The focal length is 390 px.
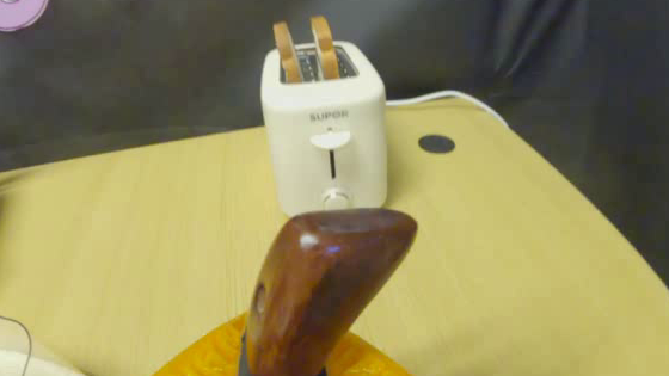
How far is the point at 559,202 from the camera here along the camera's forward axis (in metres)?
0.411

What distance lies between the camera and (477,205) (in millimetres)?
423

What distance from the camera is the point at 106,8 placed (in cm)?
52.8

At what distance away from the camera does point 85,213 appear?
18.08 inches

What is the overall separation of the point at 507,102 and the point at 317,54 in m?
0.437

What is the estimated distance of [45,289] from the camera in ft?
1.118

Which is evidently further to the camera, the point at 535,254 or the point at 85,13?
the point at 85,13

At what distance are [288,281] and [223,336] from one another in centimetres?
6.0

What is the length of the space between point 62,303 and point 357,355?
1.235ft

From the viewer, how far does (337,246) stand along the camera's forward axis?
0.075 m

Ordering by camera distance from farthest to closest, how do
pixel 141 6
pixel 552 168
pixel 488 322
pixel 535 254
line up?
pixel 141 6
pixel 552 168
pixel 535 254
pixel 488 322

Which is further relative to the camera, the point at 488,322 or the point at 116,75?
the point at 116,75

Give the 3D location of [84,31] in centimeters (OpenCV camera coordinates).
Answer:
(-45.1, -32.2, 53.9)

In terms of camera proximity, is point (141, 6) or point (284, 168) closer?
point (284, 168)

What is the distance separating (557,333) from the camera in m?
0.278

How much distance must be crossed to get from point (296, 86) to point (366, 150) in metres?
0.099

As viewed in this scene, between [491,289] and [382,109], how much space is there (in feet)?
0.726

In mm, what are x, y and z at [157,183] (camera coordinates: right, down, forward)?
(-252, -5, 510)

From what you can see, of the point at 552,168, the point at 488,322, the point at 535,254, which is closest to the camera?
the point at 488,322

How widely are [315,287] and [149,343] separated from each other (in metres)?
0.308

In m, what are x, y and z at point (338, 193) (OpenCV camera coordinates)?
(0.005, 0.007, 0.396)

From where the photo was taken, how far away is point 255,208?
0.455m

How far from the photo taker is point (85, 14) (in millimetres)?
519
